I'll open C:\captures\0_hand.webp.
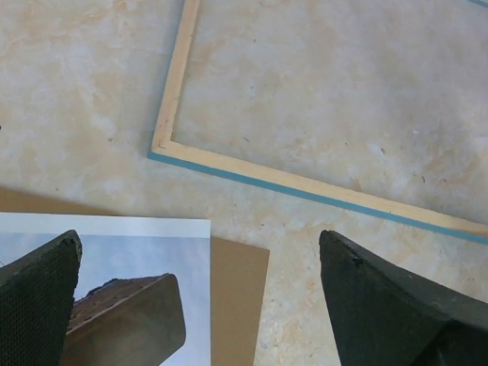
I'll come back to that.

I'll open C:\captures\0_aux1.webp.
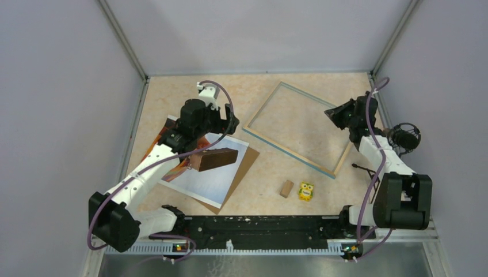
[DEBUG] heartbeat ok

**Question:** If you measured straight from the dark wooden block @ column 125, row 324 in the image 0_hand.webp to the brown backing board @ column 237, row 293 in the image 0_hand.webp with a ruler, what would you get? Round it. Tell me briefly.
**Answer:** Around 10 cm.

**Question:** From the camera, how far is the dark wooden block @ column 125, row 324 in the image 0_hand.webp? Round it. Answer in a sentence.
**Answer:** It's 32 cm away.

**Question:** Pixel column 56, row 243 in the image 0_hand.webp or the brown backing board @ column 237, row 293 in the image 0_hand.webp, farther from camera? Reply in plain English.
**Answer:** Looks like the brown backing board @ column 237, row 293 in the image 0_hand.webp.

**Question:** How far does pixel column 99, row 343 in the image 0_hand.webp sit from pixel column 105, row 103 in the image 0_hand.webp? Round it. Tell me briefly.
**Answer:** About 21 cm apart.

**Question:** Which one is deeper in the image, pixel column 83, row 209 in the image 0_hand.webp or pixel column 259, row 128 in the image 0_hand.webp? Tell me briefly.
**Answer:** pixel column 259, row 128 in the image 0_hand.webp

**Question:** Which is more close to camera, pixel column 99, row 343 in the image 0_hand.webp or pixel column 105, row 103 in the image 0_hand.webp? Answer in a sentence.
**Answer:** That would be pixel column 99, row 343 in the image 0_hand.webp.

